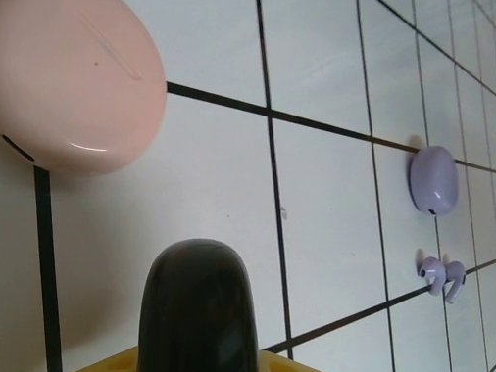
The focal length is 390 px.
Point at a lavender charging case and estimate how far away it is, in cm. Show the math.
Position in the image: (433, 182)
Opposite edges: (433, 146), (433, 214)
Apparent size = 214 - 146 = 68 px
True size: about 4.7 cm
Distance from the camera = focal length * true size / apparent size = 390 * 4.7 / 68 = 27.0 cm
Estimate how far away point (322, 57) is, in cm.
20.3
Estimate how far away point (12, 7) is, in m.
0.08
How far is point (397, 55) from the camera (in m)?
0.28
